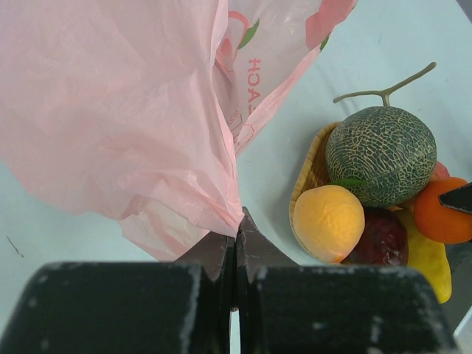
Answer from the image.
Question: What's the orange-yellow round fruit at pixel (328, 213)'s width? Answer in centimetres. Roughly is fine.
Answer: approximately 7 cm

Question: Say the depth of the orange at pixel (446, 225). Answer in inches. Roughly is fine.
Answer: approximately 12 in

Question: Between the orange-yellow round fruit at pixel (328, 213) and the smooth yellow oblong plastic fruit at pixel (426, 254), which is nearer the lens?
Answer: the orange-yellow round fruit

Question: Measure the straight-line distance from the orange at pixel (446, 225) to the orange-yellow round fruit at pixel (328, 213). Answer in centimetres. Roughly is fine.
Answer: approximately 13 cm

